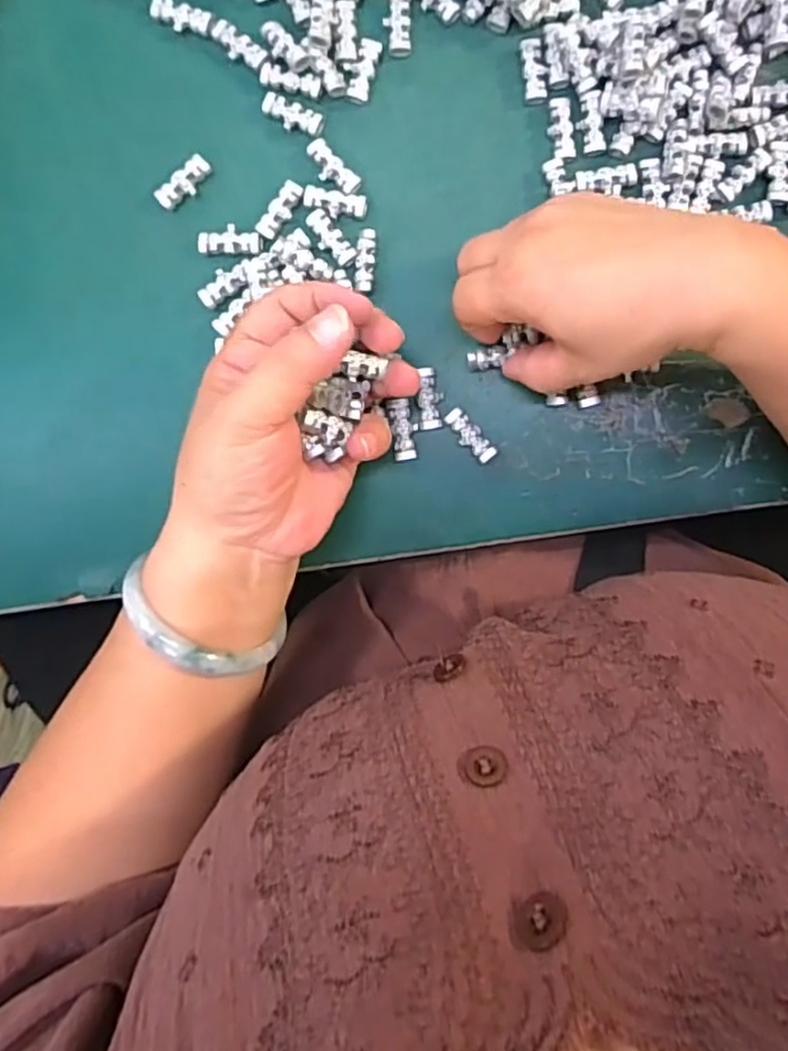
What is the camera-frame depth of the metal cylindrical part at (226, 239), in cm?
32.7
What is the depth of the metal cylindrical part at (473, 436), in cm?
32.7
